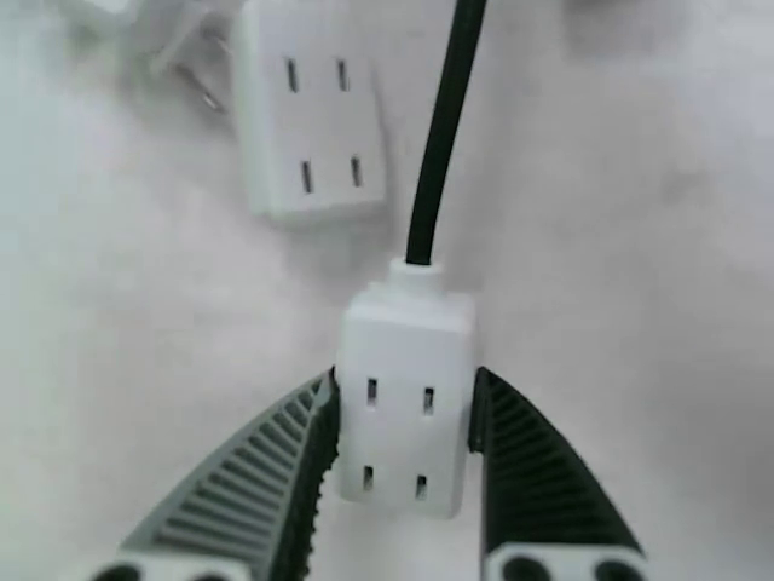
Q: Does a 4 cm opening suffice to grasp the white socket block across its width? (Y/N)
A: Y.
Q: How long is the white socket block in reality (centimetres)? No need to be exact.
A: Approx. 5 cm.
Q: Give me the depth of the table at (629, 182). [centimetres] No need to be exact.
A: Approx. 13 cm.
Q: The white socket block at (405, 340) from the table, distance (centimetres)? No need to be exact.
A: Approx. 7 cm.
